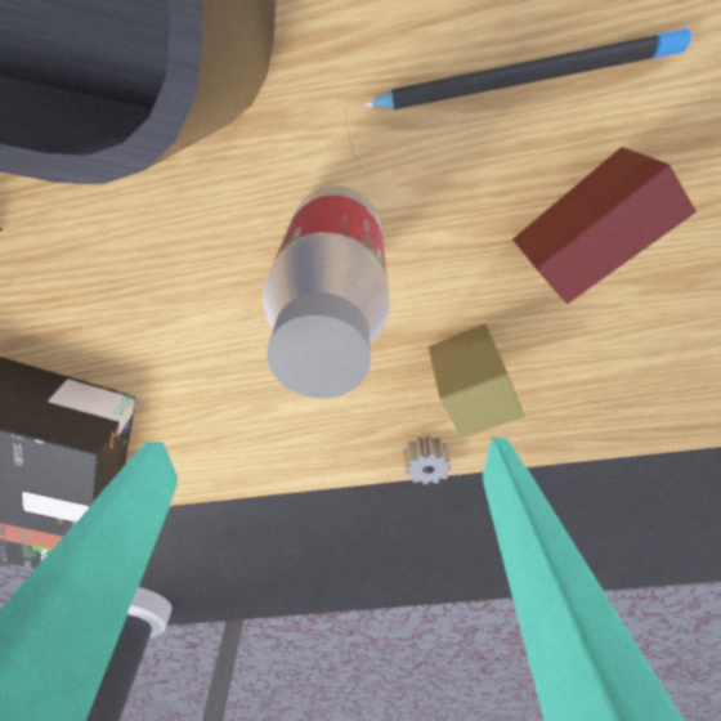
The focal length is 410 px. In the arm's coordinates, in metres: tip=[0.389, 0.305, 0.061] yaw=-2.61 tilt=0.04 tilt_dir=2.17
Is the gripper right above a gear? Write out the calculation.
Gear: at (426, 460)
Going straight down, the gripper lands at: (334, 375)
Offset right in the picture ≈ 0.048 m
Offset up in the picture ≈ -0.144 m
Picture right, in the arm's axes = (cos(yaw), sin(yaw)) = (cos(-2.61), sin(-2.61)) = (-0.862, -0.507)
Picture up, in the arm's axes = (-sin(yaw), cos(yaw)) = (0.507, -0.862)
Move = offset right × picture right + offset up × picture up = 0.048 × (-0.862, -0.507) + (-0.144) × (0.507, -0.862) = (-0.114, 0.100) m
Goal = tip + move = (0.389, 0.305) + (-0.114, 0.100) = (0.275, 0.405) m
Distance to move = √((-0.114)² + 0.100²) = 0.152 m
Lined up (within 0.02 m)? 0.152 ≥ 0.02, so no
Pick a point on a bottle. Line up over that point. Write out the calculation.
Bottle: at (327, 294)
Going straight down, the gripper lands at: (334, 375)
Offset right in the picture ≈ -0.001 m
Offset up in the picture ≈ 0.020 m
Picture right, in the arm's axes = (cos(yaw), sin(yaw)) = (cos(-2.61), sin(-2.61)) = (-0.862, -0.507)
Picture up, in the arm's axes = (-sin(yaw), cos(yaw)) = (0.507, -0.862)
Move = offset right × picture right + offset up × picture up = -0.001 × (-0.862, -0.507) + 0.020 × (0.507, -0.862) = (0.011, -0.017) m
Goal = tip + move = (0.389, 0.305) + (0.011, -0.017) = (0.400, 0.288) m
Distance to move = √(0.011² + (-0.017)²) = 0.02025 m
Lined up already (within 0.02 m)? 0.02025 ≥ 0.02, so no
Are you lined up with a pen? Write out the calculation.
Pen: at (536, 70)
Going straight down, the gripper lands at: (334, 375)
Offset right in the picture ≈ 0.076 m
Offset up in the picture ≈ 0.069 m
Picture right, in the arm's axes = (cos(yaw), sin(yaw)) = (cos(-2.61), sin(-2.61)) = (-0.862, -0.507)
Picture up, in the arm's axes = (-sin(yaw), cos(yaw)) = (0.507, -0.862)
Move = offset right × picture right + offset up × picture up = 0.076 × (-0.862, -0.507) + 0.069 × (0.507, -0.862) = (-0.031, -0.098) m
Goal = tip + move = (0.389, 0.305) + (-0.031, -0.098) = (0.358, 0.207) m
Distance to move = √((-0.031)² + (-0.098)²) = 0.103 m
Lined up (within 0.02 m)? 0.103 ≥ 0.02, so no
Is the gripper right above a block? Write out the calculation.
Block: at (474, 381)
Going straight down, the gripper lands at: (334, 375)
Offset right in the picture ≈ 0.062 m
Offset up in the picture ≈ -0.054 m
Picture right, in the arm's axes = (cos(yaw), sin(yaw)) = (cos(-2.61), sin(-2.61)) = (-0.862, -0.507)
Picture up, in the arm's axes = (-sin(yaw), cos(yaw)) = (0.507, -0.862)
Move = offset right × picture right + offset up × picture up = 0.062 × (-0.862, -0.507) + (-0.054) × (0.507, -0.862) = (-0.081, 0.015) m
Goal = tip + move = (0.389, 0.305) + (-0.081, 0.015) = (0.308, 0.320) m
Distance to move = √((-0.081)² + 0.015²) = 0.082 m
Lined up (within 0.02 m)? 0.082 ≥ 0.02, so no
